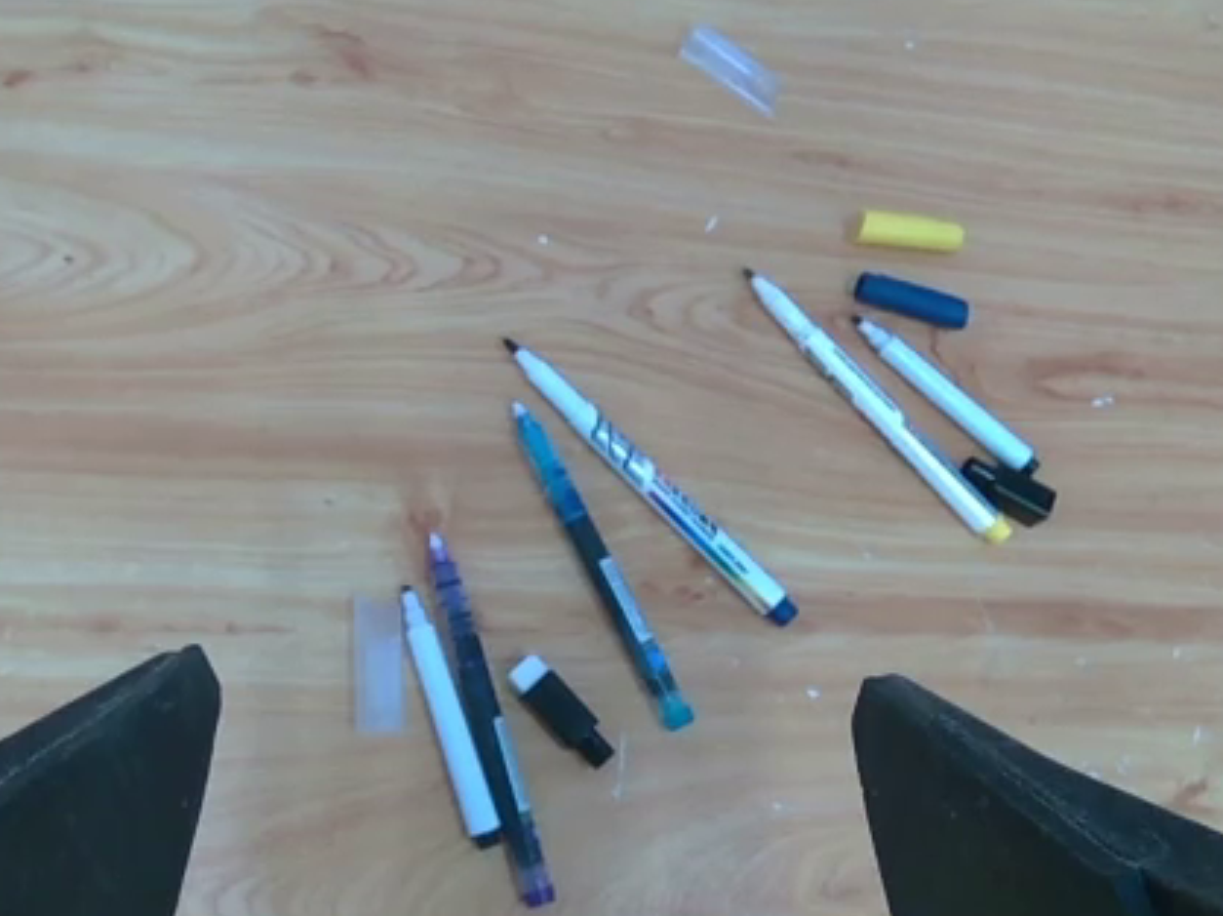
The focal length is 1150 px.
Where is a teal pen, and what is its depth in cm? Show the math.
Pixel: (607, 575)
Opposite edges: (516, 402), (682, 724)
Apparent size = √((682 − 516)² + (724 − 402)²) = 362 px
True size ≈ 11.9 cm
Depth = focal length × true size / apparent size = 1150 × 11.9 / 362 = 37.8 cm
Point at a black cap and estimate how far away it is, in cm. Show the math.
Pixel: (1022, 496)
Opposite edges: (970, 460), (1048, 516)
Apparent size = √((1048 − 970)² + (516 − 460)²) = 96 px
True size ≈ 3.4 cm
Depth = focal length × true size / apparent size = 1150 × 3.4 / 96 = 40.7 cm
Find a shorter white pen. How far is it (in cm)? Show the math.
Pixel: (422, 642)
Opposite edges: (408, 588), (488, 845)
Apparent size = √((488 − 408)² + (845 − 588)²) = 269 px
True size ≈ 8.3 cm
Depth = focal length × true size / apparent size = 1150 × 8.3 / 269 = 35.5 cm
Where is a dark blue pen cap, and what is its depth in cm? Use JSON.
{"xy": [879, 291], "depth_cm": 41.6}
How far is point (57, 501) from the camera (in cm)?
35.4
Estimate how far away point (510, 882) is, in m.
0.35
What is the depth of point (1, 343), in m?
0.36
